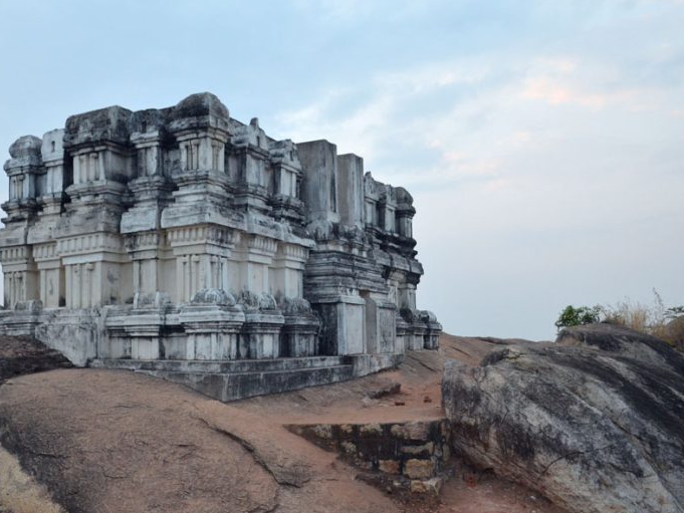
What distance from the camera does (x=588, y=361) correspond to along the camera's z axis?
27.2 feet

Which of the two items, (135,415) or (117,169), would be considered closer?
(135,415)

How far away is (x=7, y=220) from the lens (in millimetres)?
10500

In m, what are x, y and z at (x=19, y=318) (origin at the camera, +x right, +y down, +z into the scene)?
(-4.19, 0.81, 9.78)

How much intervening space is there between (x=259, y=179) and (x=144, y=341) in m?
2.63

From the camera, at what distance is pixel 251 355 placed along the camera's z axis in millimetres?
8884

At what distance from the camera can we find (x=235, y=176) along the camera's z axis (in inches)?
388

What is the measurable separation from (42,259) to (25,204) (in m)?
0.86

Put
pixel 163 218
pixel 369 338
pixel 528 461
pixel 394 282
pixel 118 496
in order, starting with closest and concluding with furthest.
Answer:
pixel 118 496 < pixel 528 461 < pixel 163 218 < pixel 369 338 < pixel 394 282

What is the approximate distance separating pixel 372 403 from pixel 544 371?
2389 mm

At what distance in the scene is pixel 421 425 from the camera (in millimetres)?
7190

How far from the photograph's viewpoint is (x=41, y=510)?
5.66m

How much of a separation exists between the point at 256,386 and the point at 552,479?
3.21 meters

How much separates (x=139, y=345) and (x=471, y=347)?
9.50m

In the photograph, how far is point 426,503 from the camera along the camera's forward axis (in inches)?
267

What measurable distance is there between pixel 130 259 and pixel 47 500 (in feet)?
14.0

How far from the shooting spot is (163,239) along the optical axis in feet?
30.4

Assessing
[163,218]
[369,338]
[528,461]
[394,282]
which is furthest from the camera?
[394,282]

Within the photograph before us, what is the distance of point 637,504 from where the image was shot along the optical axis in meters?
6.41

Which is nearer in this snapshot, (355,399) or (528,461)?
(528,461)

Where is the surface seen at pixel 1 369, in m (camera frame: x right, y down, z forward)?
(-3.58, 1.19, 7.89)

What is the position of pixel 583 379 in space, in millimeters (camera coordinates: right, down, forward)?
(2313, 1193, 7634)
